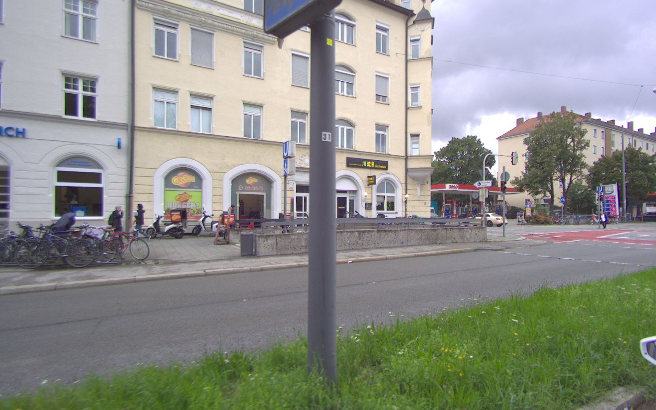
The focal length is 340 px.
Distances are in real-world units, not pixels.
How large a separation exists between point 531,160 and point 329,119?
50106 mm

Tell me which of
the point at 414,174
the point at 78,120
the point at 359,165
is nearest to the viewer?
the point at 78,120

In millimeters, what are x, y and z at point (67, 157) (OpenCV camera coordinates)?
(-12008, -2179, 15370)

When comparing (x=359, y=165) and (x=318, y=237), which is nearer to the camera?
(x=318, y=237)

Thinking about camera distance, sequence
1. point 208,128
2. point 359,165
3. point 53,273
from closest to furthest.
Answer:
point 53,273 → point 208,128 → point 359,165

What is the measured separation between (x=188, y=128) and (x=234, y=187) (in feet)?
12.5

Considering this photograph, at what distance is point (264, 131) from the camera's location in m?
19.9

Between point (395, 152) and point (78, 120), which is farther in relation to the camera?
point (395, 152)

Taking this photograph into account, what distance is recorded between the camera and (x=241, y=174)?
63.8 ft

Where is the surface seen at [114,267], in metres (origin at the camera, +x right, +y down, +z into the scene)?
(-5.54, 1.48, 8.64)

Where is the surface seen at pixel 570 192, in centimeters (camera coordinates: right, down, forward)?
(3844, -232, 5401)

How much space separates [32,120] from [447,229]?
1892 centimetres

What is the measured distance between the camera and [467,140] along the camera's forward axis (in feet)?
252

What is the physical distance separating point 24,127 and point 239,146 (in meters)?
9.24

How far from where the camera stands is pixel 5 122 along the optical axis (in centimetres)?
1415

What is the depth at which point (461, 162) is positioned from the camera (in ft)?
253

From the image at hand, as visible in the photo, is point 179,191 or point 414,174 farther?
point 414,174

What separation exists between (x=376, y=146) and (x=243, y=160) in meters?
10.3

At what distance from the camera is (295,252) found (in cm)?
1136

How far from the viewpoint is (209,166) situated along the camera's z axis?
59.9 ft

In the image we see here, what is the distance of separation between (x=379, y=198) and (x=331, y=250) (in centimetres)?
1323

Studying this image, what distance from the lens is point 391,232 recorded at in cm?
1390

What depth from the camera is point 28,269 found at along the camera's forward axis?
8218 millimetres
